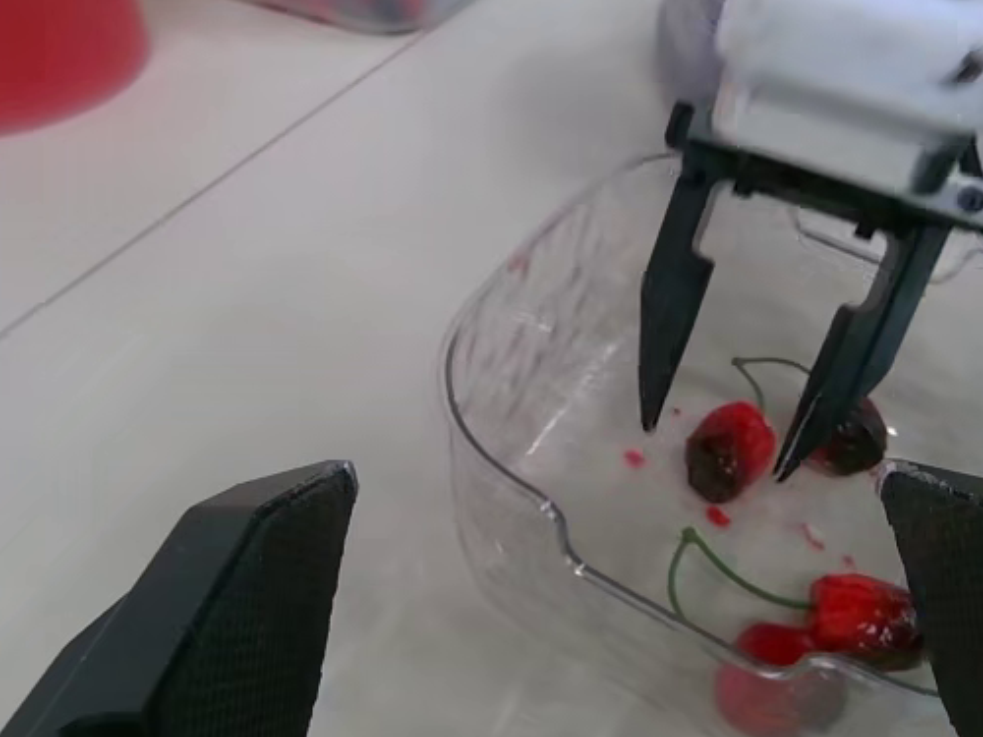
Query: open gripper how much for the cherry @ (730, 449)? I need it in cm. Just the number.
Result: 3.0
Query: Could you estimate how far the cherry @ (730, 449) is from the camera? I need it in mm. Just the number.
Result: 234
